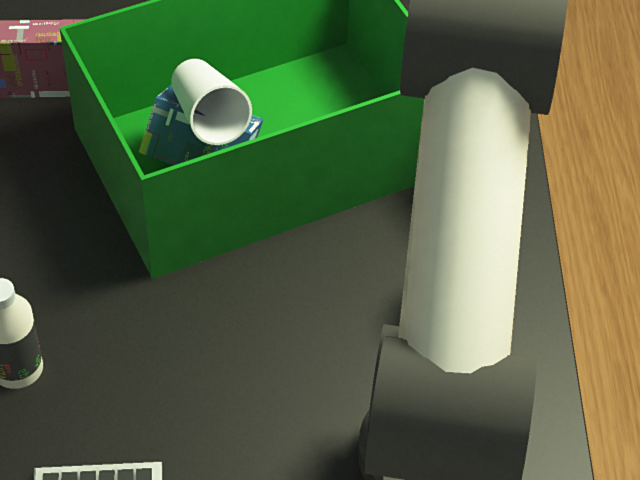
Q1. Length of the straight line joining the cup at pixel 216,106 and the spot at pixel 3,75?
A: 0.31 meters B: 0.52 meters C: 0.18 meters
A1. A

Q2. What's farther from the viewpoint: the spot at pixel 1,372 or the spot at pixel 3,75?
A: the spot at pixel 1,372 B: the spot at pixel 3,75
A2. B

Q3. Please compute the straight-line distance between the spot at pixel 231,89 and the spot at pixel 217,139.
A: 0.06 meters B: 0.13 meters
A3. A

